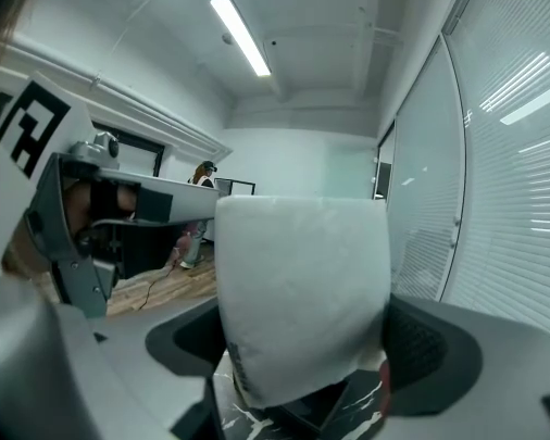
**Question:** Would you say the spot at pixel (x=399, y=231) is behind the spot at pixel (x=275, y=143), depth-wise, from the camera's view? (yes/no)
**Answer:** No

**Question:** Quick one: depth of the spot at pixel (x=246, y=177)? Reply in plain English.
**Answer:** By my estimate, the spot at pixel (x=246, y=177) is 3.26 metres from the camera.

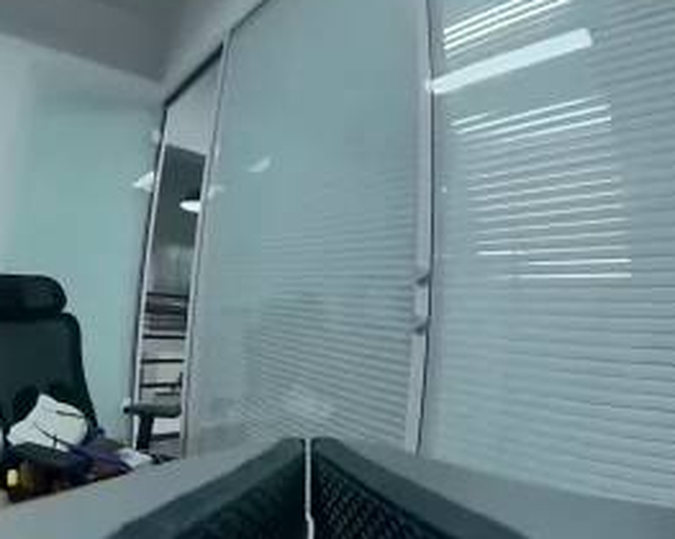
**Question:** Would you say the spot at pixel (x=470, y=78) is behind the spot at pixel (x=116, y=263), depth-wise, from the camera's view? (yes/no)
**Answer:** No

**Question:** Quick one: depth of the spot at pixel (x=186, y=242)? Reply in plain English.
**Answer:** By my estimate, the spot at pixel (x=186, y=242) is 2.49 metres from the camera.

